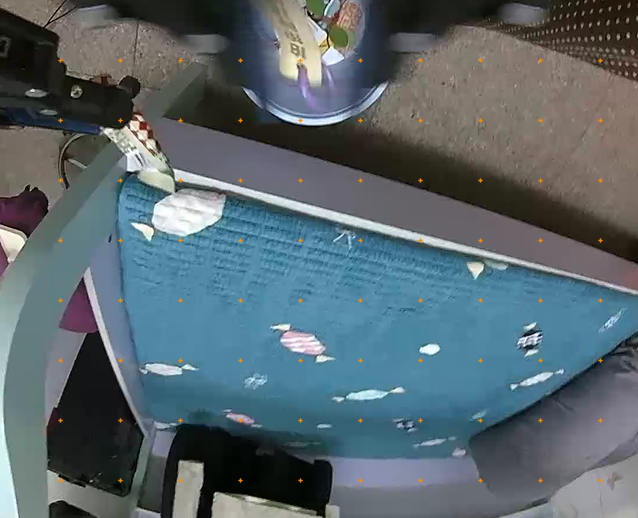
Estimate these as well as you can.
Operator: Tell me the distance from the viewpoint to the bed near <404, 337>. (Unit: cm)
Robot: 67.3
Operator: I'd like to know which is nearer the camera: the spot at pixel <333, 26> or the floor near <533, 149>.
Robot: spot at pixel <333, 26>
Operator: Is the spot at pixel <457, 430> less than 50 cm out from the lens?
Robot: no
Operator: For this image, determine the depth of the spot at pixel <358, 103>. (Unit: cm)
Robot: 52.4
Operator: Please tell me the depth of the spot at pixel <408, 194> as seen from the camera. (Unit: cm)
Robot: 59.5
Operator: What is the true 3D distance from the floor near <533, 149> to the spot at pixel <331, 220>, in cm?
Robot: 69.4
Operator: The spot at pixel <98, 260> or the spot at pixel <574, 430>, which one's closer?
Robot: spot at pixel <98, 260>
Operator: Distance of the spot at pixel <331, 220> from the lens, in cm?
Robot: 50.5
